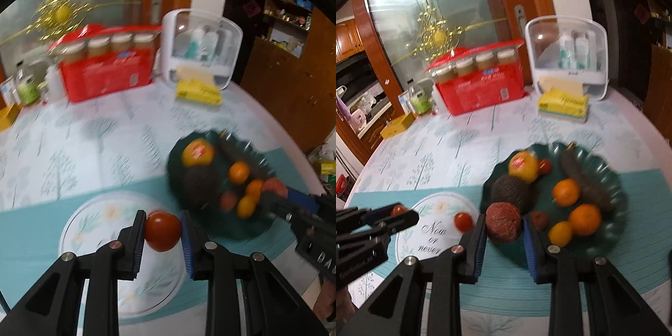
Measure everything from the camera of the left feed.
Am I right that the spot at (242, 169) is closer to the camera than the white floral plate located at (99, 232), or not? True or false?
False

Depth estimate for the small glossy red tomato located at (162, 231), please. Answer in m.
About 0.10 meters

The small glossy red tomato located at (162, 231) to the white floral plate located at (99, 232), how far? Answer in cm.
About 16 centimeters

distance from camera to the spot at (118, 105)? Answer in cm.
About 41 centimeters

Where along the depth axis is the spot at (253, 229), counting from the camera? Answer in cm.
About 22 centimeters

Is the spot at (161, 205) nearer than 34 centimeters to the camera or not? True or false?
True

